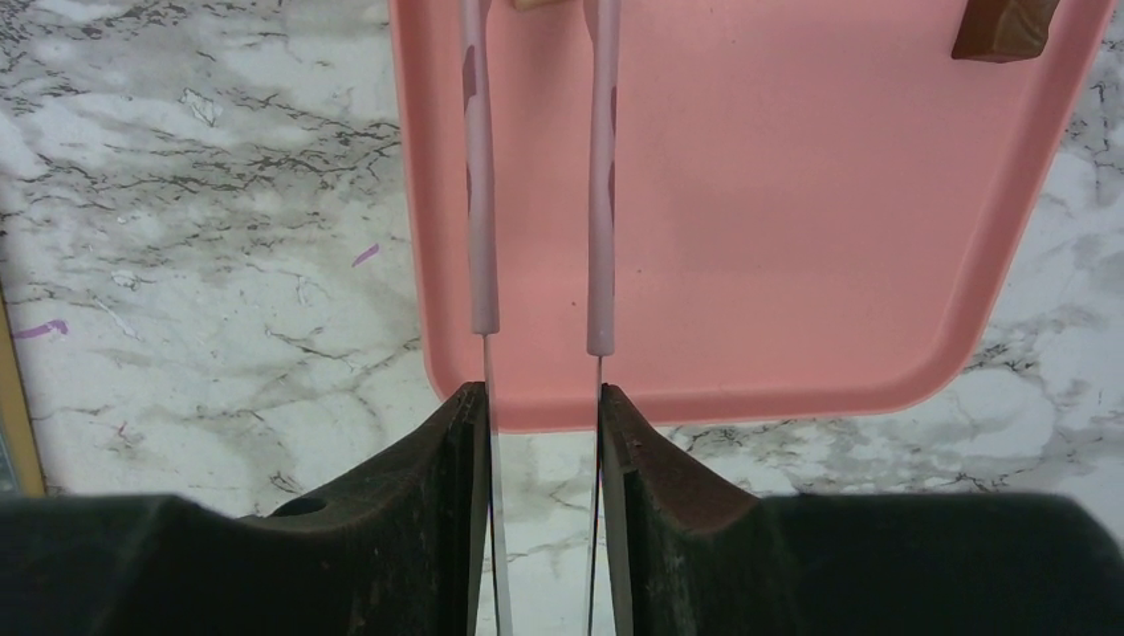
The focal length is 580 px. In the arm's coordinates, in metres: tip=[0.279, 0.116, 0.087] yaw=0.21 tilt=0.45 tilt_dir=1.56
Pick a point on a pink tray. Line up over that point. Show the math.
Pink tray: pixel (833, 155)
Where the gripper would land: (531, 291)
Offset right in the picture: about 0.108 m
Offset up in the picture: about 0.046 m
Picture right, in the arm's axes = (cos(yaw), sin(yaw)) = (cos(0.21), sin(0.21)) = (0.978, 0.208)
Picture up, in the arm's axes = (-sin(yaw), cos(yaw)) = (-0.208, 0.978)
Move = offset right * picture right + offset up * picture up = 0.108 * (0.978, 0.208) + 0.046 * (-0.208, 0.978) = (0.096, 0.067) m
Goal = tip + move = (0.279, 0.116) + (0.096, 0.067) = (0.375, 0.183) m
Length of the move = sqrt(0.096^2 + 0.067^2) = 0.117 m
Already lined up (within 0.02 m)? 0.117 >= 0.02, so no
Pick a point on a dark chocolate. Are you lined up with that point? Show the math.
Dark chocolate: pixel (1005, 27)
Where the gripper would land: (531, 291)
Offset right in the picture: about 0.148 m
Offset up in the picture: about 0.087 m
Picture right, in the arm's axes = (cos(yaw), sin(yaw)) = (cos(0.21), sin(0.21)) = (0.978, 0.208)
Picture up, in the arm's axes = (-sin(yaw), cos(yaw)) = (-0.208, 0.978)
Move = offset right * picture right + offset up * picture up = 0.148 * (0.978, 0.208) + 0.087 * (-0.208, 0.978) = (0.127, 0.116) m
Goal = tip + move = (0.279, 0.116) + (0.127, 0.116) = (0.406, 0.232) m
Length of the move = sqrt(0.127^2 + 0.116^2) = 0.172 m
Lined up (within 0.02 m)? 0.172 >= 0.02, so no
